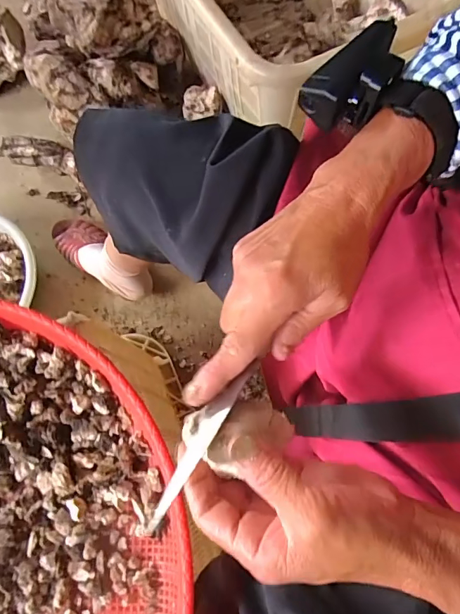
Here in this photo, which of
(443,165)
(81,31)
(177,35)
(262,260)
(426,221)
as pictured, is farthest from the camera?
(177,35)

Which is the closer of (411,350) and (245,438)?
(245,438)

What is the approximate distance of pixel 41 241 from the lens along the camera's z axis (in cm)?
84.4

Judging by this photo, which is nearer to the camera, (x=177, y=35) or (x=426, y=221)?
(x=426, y=221)

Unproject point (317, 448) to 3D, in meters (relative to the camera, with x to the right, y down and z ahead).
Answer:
(0.087, 0.143, 0.423)

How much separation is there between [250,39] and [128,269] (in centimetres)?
71.1

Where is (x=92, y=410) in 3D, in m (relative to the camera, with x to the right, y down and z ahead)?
(-0.137, 0.103, 0.411)

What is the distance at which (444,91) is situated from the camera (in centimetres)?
26.2

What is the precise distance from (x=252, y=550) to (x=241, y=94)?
722 mm

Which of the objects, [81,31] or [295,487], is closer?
[295,487]

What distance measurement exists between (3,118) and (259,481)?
42.14 inches

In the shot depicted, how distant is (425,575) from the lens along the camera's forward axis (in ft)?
0.690

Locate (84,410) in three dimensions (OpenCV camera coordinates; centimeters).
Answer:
(-14.4, 10.2, 40.7)

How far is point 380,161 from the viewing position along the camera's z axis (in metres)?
0.258

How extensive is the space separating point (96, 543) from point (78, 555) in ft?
0.059

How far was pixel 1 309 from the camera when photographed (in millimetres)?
408

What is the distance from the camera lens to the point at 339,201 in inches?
9.93

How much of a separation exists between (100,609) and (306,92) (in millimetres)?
448

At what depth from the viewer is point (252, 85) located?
25.85 inches

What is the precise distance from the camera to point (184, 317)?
2.549 ft

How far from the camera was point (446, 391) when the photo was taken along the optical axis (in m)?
0.273

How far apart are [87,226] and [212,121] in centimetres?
48.4

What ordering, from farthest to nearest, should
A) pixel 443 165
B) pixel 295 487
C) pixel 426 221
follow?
pixel 426 221, pixel 443 165, pixel 295 487
